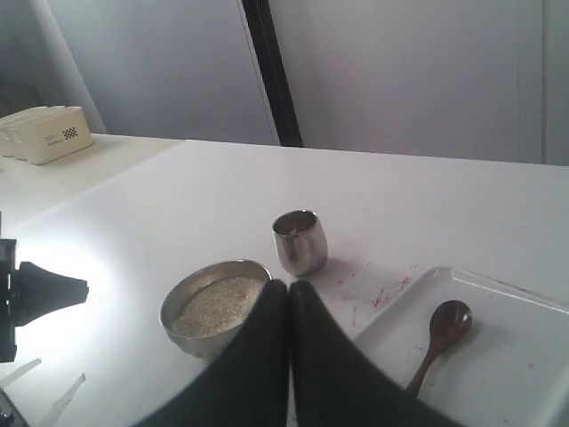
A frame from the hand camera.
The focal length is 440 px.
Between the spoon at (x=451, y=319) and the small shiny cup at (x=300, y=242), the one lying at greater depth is the small shiny cup.
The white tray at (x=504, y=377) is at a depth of 42.5 centimetres.
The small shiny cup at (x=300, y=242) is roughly 7.4 centimetres across.
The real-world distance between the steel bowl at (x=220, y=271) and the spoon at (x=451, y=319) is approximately 29.1 centimetres.
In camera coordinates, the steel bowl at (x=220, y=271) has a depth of 59.0 centimetres.
